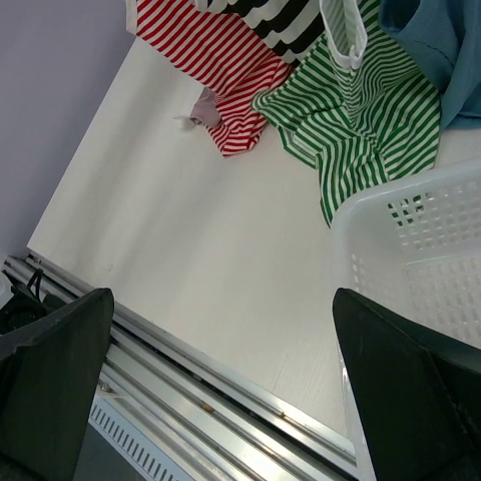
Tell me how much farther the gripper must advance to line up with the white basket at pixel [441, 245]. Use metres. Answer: It's 0.160 m.
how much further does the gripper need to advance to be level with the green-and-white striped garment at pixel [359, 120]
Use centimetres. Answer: 27.9 cm along the approach axis.
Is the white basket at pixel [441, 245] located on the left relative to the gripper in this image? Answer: No.
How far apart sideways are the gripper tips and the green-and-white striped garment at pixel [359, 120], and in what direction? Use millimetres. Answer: Looks like 141 mm right.
